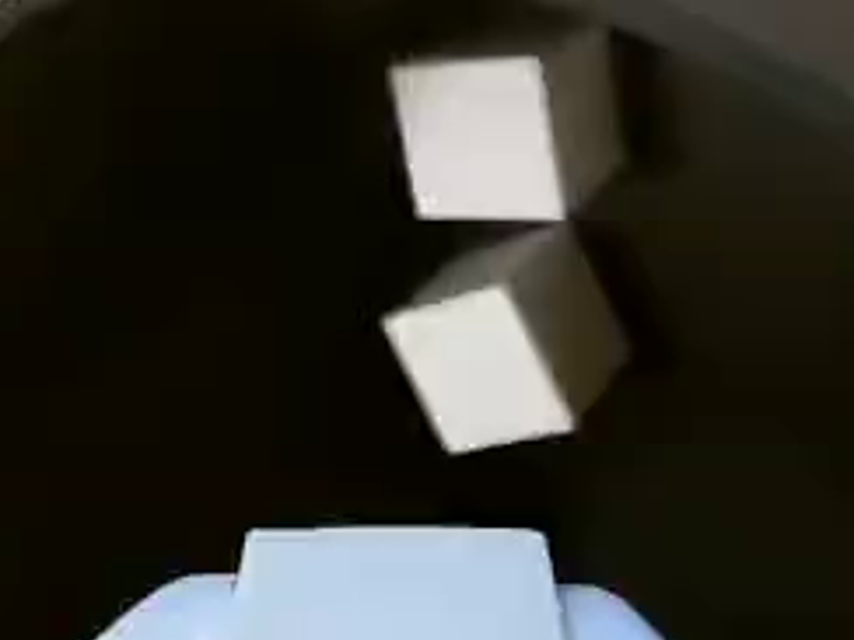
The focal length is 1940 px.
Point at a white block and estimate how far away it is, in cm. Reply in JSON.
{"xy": [512, 337], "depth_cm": 21.3}
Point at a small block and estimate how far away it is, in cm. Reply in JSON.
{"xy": [512, 134], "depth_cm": 20.4}
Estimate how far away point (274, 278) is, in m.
0.220
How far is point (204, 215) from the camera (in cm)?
20.3
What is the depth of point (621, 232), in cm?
22.4
